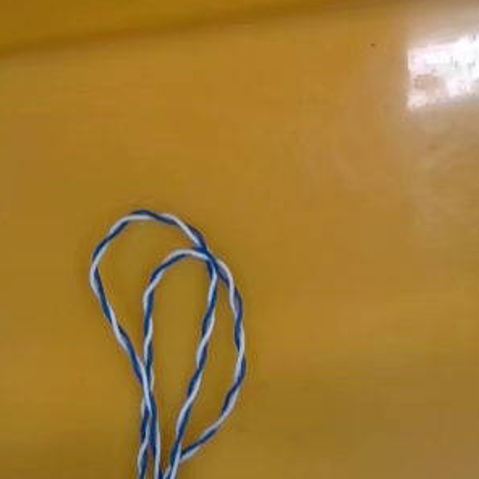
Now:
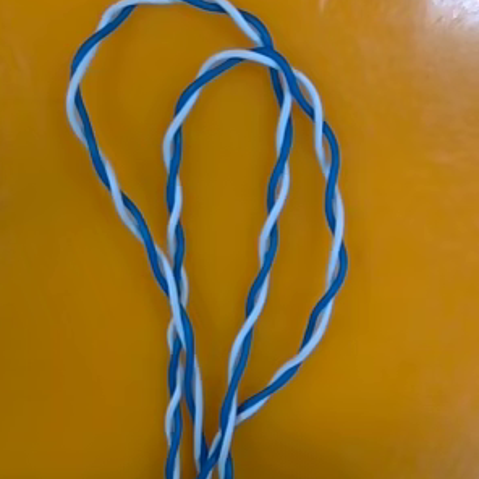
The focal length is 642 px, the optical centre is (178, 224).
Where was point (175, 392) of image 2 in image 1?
[144, 441]
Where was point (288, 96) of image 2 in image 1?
[215, 274]
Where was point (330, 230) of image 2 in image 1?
[237, 349]
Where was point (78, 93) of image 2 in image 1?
[96, 270]
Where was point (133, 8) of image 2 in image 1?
[128, 223]
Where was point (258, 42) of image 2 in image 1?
[198, 245]
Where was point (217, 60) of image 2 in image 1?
[175, 254]
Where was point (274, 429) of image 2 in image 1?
[202, 465]
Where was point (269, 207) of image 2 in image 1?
[202, 335]
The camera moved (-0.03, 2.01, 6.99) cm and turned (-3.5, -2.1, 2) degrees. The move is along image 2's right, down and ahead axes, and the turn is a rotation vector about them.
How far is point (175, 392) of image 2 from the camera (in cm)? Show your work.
Match in image 1: (144, 441)
Lens distortion: small
With the camera's turn undone = (144, 441) rotated by (3.5, 2.1, -2) degrees = (175, 399)
Parallax in y = 399 - 392 = 7 px, too small to triangulate
Depth by eye: about 9.9 cm
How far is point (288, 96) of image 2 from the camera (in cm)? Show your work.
Match in image 1: (215, 274)
Lens distortion: small
With the camera's turn undone = (215, 274) rotated by (3.5, 2.1, -2) degrees = (240, 233)
Parallax in y = 233 - 96 = 137 px
Pixels from centre = 233 - 224 = 9 px
Depth = (focal length * move down - pixels from centre * move ahead) / parallax = (642 * 2.01 - 9 * 6.99) / 137 = (1290.42 - 62.91) / 137 = 1227.51 / 137 = 9.0 cm
